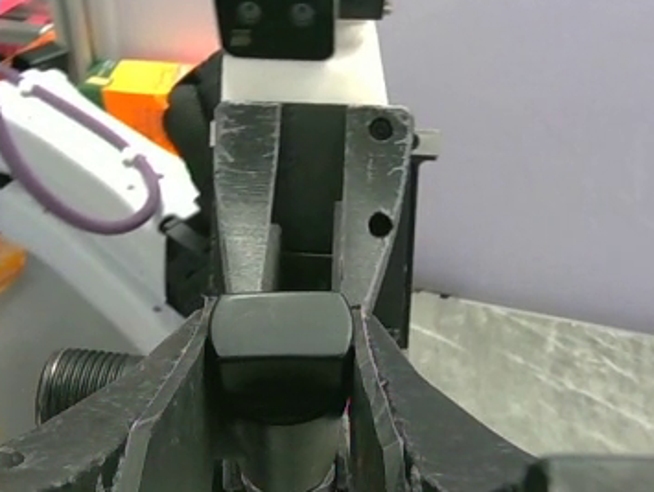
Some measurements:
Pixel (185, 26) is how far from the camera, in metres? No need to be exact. 0.68 m
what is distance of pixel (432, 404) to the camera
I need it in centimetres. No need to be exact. 10 cm
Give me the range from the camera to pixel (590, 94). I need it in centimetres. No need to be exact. 61 cm
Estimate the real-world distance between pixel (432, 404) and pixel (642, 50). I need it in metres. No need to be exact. 0.57 m
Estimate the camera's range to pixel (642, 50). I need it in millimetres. 580 mm
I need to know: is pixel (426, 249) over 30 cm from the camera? yes
